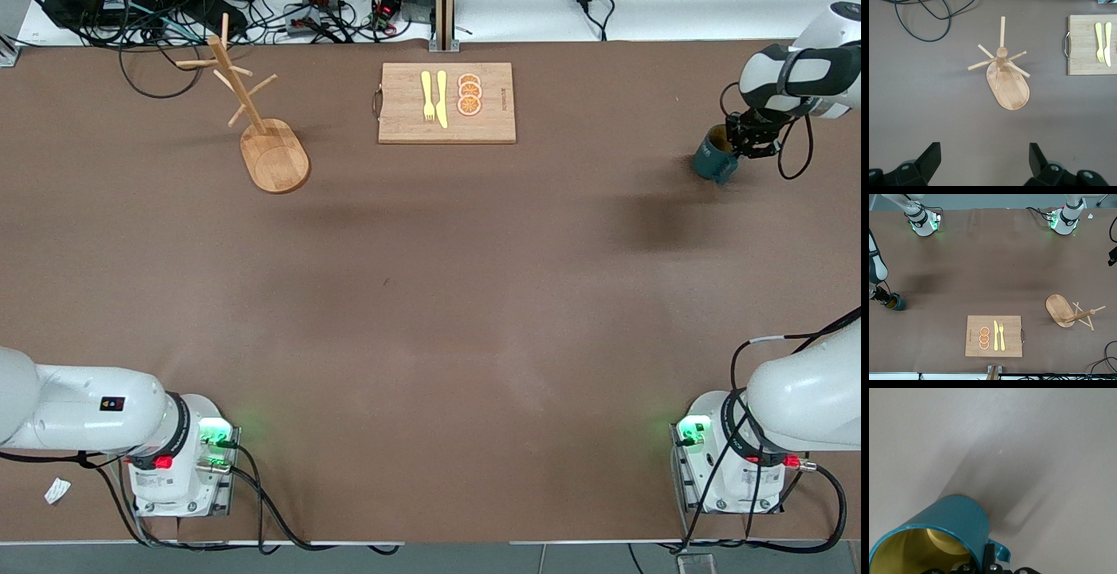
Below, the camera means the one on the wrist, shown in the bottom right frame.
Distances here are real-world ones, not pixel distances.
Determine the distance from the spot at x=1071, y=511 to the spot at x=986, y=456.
Around 12.2 centimeters.
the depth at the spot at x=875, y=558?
Around 12.8 centimeters.
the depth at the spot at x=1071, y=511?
Around 21.8 centimeters.
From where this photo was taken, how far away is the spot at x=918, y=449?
Around 20.0 centimeters.
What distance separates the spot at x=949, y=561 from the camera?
Around 19.8 centimeters.
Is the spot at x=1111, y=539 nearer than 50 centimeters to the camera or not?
Yes.
